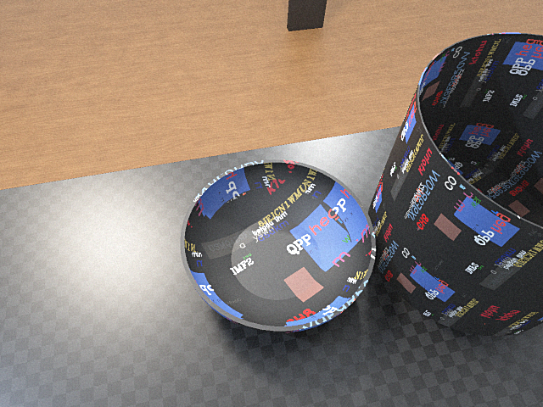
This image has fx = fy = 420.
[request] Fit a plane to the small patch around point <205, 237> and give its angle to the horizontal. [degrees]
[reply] 43
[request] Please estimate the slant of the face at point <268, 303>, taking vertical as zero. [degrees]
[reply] 59
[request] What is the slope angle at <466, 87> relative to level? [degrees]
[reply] 90
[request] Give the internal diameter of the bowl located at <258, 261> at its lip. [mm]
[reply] 166
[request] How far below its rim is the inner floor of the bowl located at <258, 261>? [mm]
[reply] 45
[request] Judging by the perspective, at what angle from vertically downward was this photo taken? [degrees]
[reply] 34
